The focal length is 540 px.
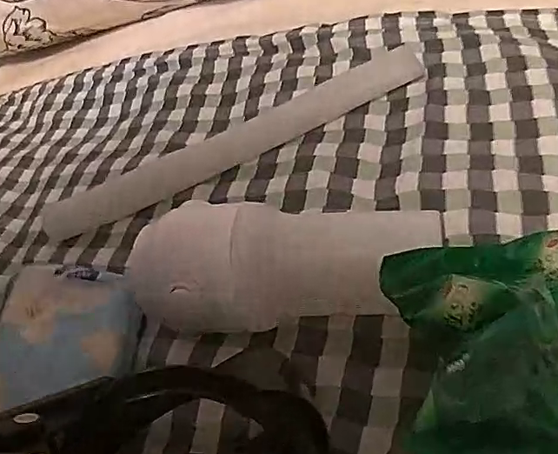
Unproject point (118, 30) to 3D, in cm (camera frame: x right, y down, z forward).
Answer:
(-13.3, -17.2, 42.2)

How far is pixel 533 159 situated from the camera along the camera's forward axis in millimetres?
188

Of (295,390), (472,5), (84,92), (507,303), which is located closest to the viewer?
(507,303)

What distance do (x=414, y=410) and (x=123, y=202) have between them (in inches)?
6.44

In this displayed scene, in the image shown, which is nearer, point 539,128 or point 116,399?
point 116,399

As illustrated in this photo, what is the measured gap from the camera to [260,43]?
0.309 metres

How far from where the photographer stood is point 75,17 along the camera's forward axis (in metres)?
0.404

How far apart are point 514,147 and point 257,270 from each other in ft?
0.373

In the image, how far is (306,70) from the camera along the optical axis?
27.3 centimetres

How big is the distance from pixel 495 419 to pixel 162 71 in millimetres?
293

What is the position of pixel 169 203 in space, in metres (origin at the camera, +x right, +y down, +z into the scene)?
(-0.050, -0.012, 0.244)

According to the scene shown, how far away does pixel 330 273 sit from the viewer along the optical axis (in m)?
0.157

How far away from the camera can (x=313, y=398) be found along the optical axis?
0.513 ft

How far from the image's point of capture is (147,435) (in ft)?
0.544

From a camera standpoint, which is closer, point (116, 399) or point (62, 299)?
point (116, 399)

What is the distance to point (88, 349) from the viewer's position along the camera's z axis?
0.172 metres

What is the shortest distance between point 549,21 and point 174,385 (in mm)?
246

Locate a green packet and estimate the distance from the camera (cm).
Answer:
(507,376), 11.5 cm
